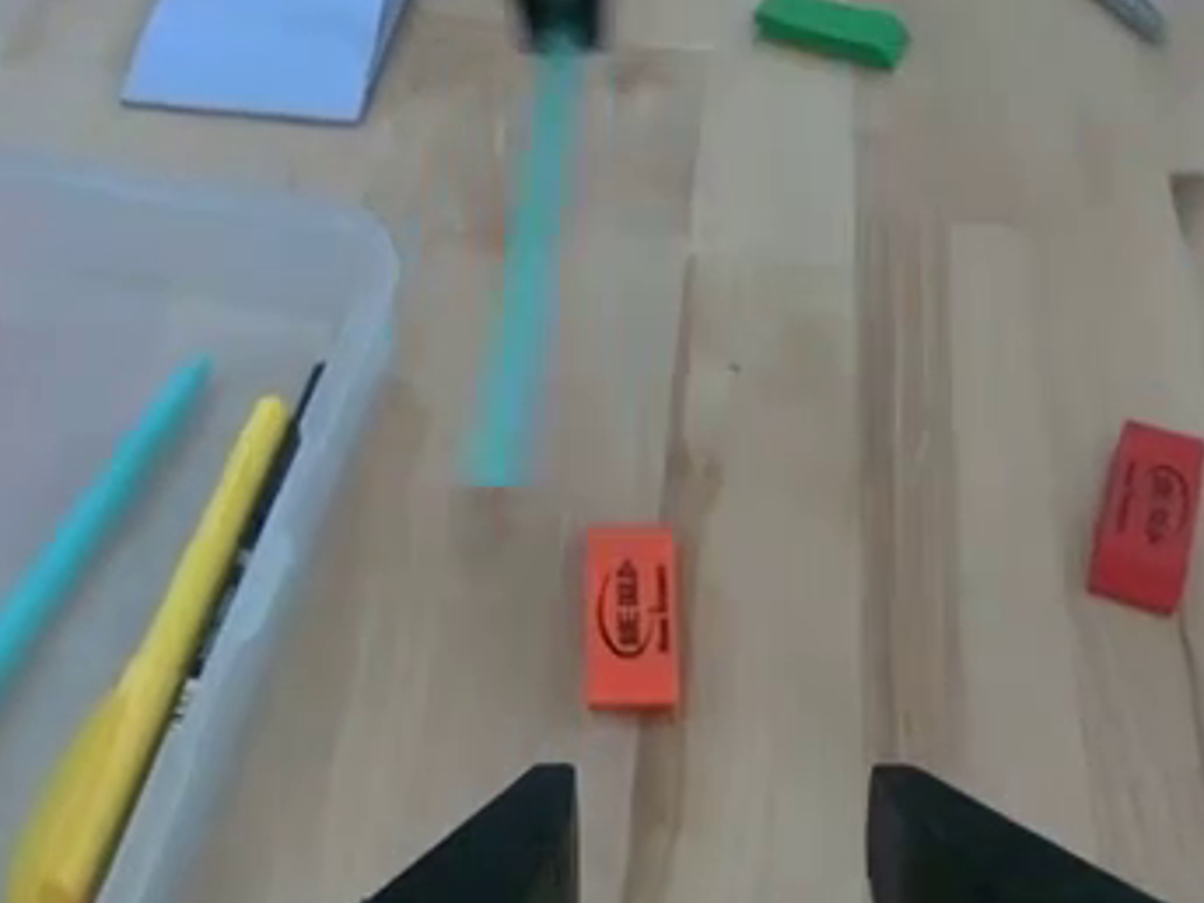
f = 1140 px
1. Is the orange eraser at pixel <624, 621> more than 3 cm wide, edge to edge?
No.
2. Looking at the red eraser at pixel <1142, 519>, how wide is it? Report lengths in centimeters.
2.1 cm.
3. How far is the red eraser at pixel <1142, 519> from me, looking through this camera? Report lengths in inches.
10.2 in.
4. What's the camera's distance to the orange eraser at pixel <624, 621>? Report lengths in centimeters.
24.3 cm.
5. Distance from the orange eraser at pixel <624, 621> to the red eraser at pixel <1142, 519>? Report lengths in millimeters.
122 mm.
